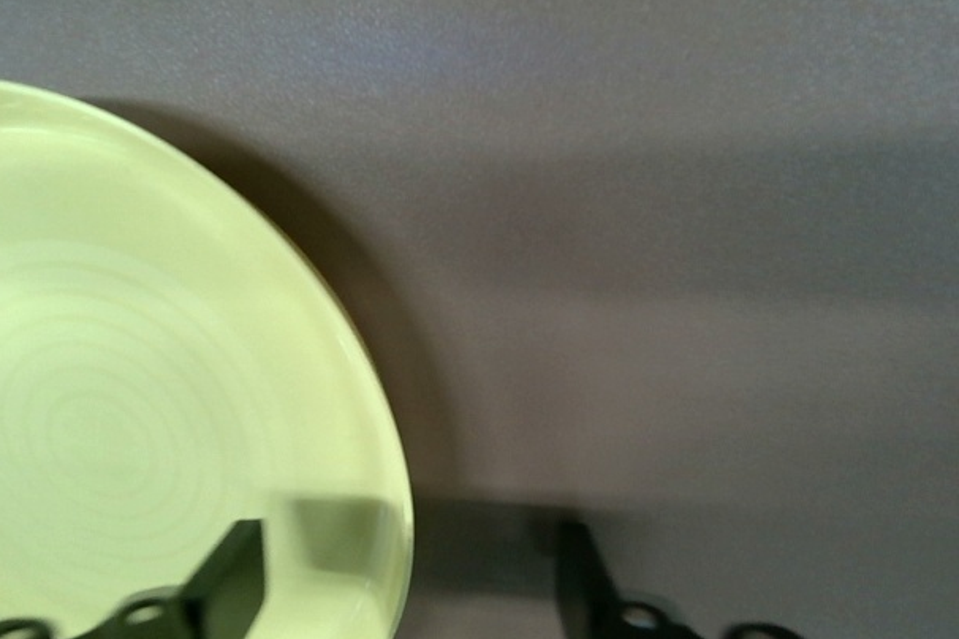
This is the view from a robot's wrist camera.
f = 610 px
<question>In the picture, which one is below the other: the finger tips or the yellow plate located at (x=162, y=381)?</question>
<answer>the finger tips</answer>
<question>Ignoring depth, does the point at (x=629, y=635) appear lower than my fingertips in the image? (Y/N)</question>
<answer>Y</answer>
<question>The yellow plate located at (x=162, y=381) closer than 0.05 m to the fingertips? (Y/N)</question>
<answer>N</answer>
